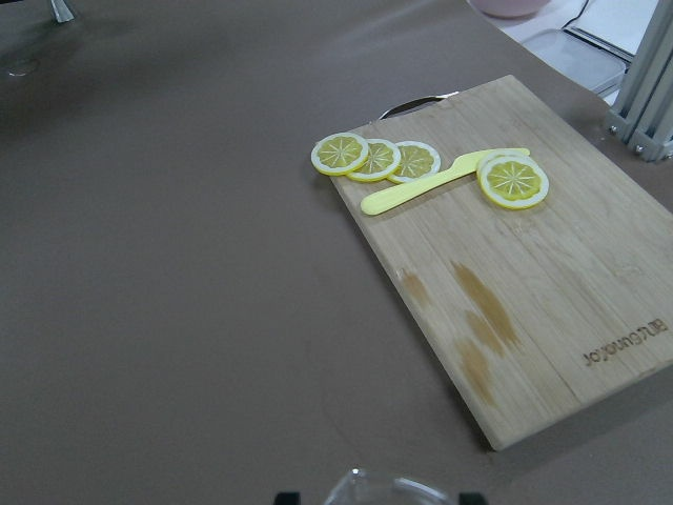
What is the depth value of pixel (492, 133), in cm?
48.4 centimeters.
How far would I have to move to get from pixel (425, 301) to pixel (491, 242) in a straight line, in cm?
8.1 centimeters.
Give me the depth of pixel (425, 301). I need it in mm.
378 millimeters.
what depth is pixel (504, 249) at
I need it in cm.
40.0 centimeters.
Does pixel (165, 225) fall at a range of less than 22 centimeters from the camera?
No.
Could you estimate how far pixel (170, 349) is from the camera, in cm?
38.9 centimeters.
